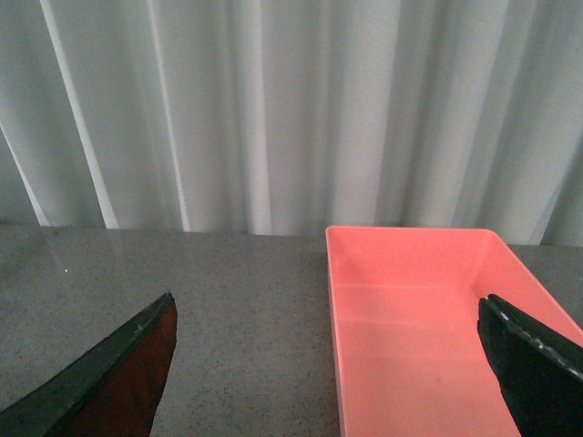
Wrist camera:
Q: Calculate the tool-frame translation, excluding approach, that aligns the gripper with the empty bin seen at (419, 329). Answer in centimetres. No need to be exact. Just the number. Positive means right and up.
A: 16, -29
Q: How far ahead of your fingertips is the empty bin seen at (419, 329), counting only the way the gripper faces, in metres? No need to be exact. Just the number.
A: 0.27
